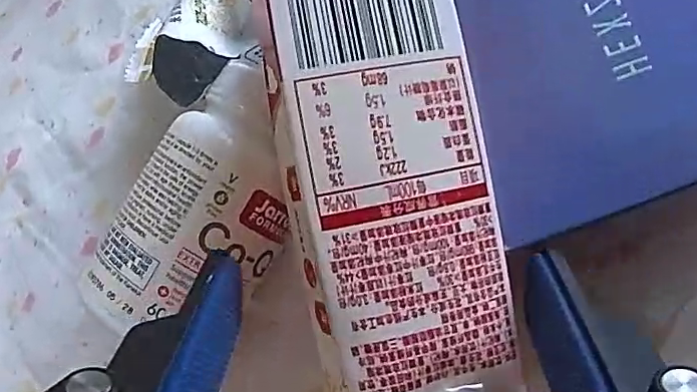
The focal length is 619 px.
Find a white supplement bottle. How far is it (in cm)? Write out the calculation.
Pixel: (178, 197)
Endpoints: (140, 171), (282, 254)
Apparent span = sqrt((282 - 140)**2 + (254 - 171)**2) = 164 px
Real span ~ 4.5 cm
Depth = focal length * real span / apparent span = 619 * 4.5 / 164 = 17.0 cm
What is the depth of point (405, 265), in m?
0.111
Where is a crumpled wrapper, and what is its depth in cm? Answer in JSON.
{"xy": [200, 36], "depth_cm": 18.6}
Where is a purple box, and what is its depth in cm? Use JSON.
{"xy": [620, 47], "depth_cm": 12.4}
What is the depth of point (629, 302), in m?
0.154
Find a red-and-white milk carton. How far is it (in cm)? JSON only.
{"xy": [379, 156], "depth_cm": 11.3}
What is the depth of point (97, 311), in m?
0.149
